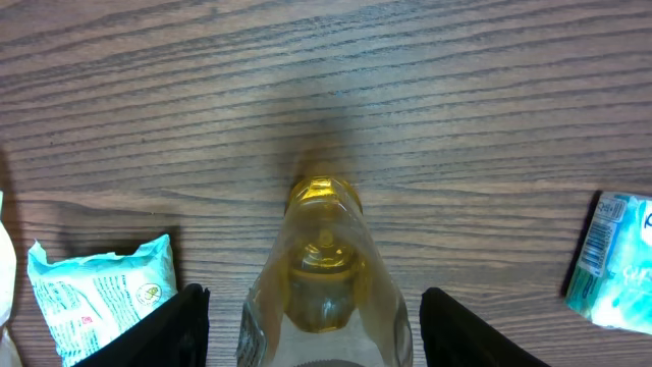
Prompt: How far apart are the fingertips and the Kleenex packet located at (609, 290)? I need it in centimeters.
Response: Looks like 18.5 cm.

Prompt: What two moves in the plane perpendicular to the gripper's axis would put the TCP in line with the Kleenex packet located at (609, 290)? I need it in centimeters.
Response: Move 16.0 cm to the right and 6.0 cm down.

